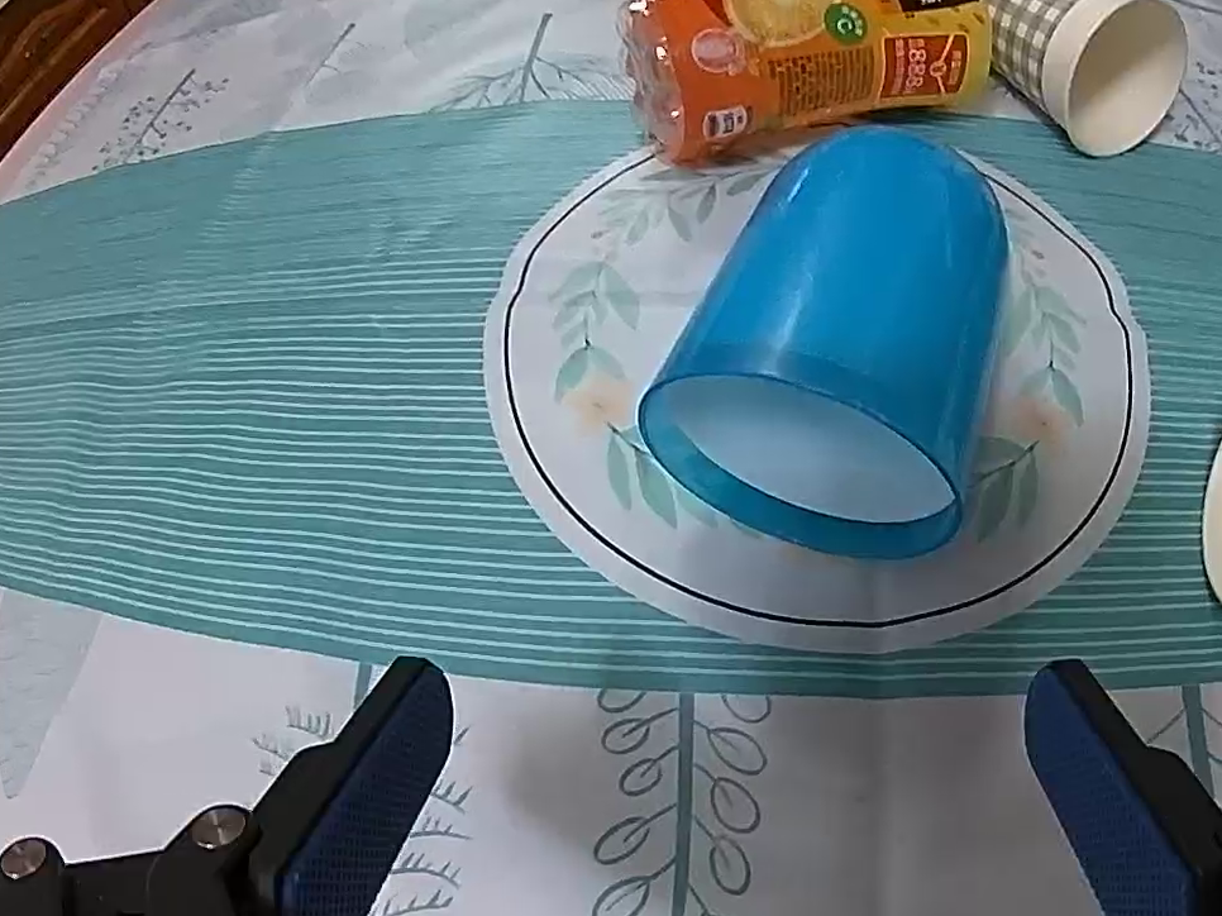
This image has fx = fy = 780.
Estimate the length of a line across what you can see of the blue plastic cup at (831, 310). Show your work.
Actual size ~ 10.6 cm
Edges: (783, 541), (869, 132)
Size in the image = sqrt((869 - 783)**2 + (541 - 132)**2) = 418 px
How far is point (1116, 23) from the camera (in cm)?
23.7
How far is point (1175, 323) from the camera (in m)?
0.228
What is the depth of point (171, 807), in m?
0.150
